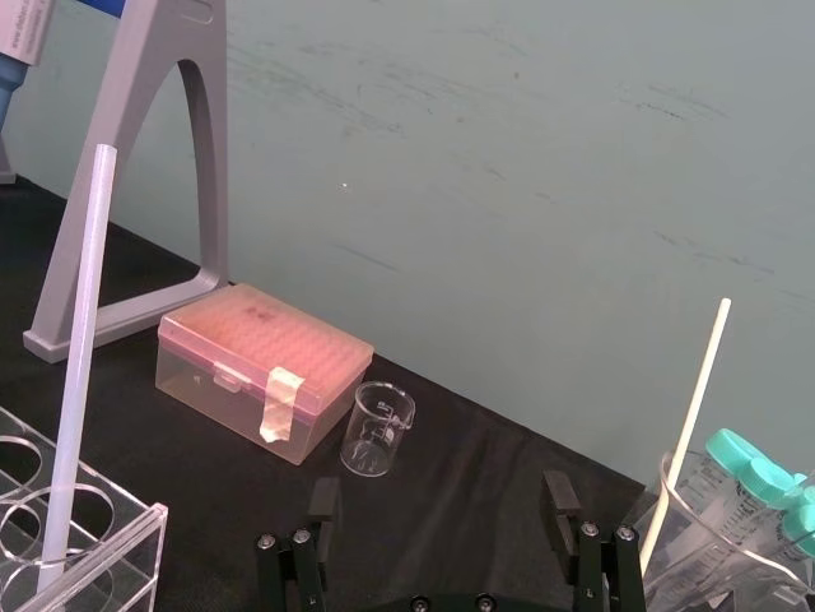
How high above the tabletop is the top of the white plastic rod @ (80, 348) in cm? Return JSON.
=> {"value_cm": 17.0}
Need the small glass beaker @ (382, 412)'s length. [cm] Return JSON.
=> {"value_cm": 6.0}
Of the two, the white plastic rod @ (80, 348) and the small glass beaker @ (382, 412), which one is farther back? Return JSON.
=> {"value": "small glass beaker"}
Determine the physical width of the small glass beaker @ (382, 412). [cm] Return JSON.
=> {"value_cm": 3.4}
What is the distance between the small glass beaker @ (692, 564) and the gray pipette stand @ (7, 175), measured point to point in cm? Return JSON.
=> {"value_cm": 67.1}
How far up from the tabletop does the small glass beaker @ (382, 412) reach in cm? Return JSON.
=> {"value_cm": 4.7}
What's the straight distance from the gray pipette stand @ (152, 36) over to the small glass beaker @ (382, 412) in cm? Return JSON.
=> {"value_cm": 26.3}
